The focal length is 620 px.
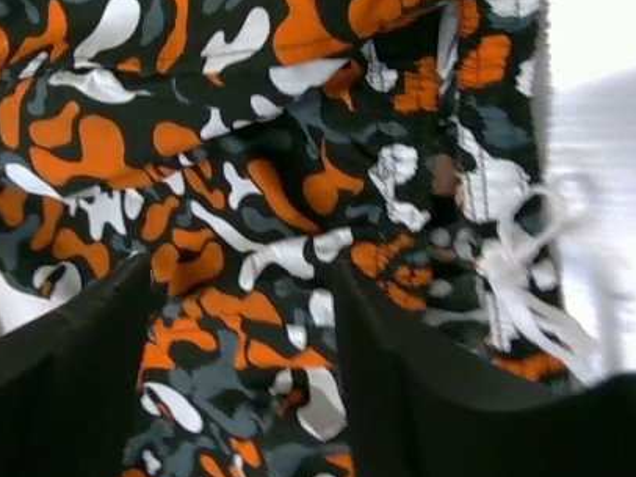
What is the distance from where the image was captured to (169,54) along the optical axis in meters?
0.27

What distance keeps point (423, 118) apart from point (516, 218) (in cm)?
5.2

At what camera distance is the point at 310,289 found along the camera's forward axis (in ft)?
0.95

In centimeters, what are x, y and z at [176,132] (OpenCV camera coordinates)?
(-6.4, -4.7, 27.2)

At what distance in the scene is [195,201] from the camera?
377 mm

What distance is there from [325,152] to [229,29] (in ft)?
0.26

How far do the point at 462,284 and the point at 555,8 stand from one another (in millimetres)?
112

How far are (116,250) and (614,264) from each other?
343 millimetres

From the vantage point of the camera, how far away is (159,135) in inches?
10.88

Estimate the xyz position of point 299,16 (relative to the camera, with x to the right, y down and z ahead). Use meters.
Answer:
(-0.007, -0.083, 0.227)

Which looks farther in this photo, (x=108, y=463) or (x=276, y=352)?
(x=276, y=352)

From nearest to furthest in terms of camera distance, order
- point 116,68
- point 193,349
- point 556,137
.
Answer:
point 556,137 < point 116,68 < point 193,349

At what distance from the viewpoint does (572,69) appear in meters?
0.21

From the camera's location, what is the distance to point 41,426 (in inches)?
3.09

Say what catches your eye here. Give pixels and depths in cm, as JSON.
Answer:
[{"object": "white drawstring", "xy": [525, 272], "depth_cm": 24.1}, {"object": "printed cloth", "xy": [220, 54], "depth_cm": 25.3}]

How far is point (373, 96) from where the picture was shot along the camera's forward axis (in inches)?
10.00

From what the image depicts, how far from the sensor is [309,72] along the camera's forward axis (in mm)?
242

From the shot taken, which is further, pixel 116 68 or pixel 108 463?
pixel 116 68
